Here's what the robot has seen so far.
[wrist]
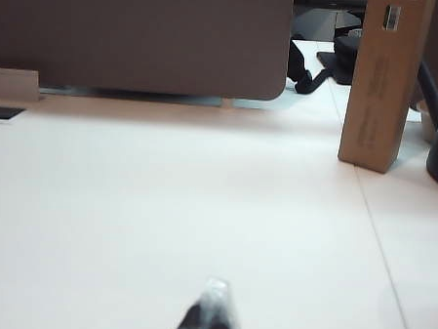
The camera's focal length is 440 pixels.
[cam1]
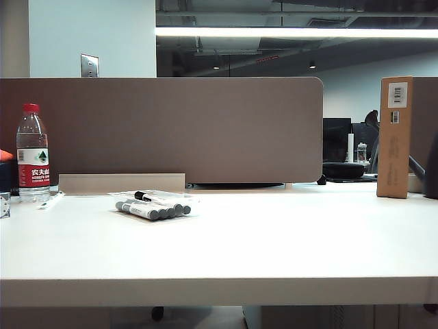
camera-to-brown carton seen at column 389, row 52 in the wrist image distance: 51.0 cm
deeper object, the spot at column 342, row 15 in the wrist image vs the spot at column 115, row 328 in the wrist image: the spot at column 342, row 15 in the wrist image
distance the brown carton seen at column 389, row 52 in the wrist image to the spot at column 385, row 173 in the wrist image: 15.6 cm
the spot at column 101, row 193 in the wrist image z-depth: 50.2 cm
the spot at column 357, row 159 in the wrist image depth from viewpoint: 57.9 cm
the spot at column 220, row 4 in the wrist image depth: 68.6 cm
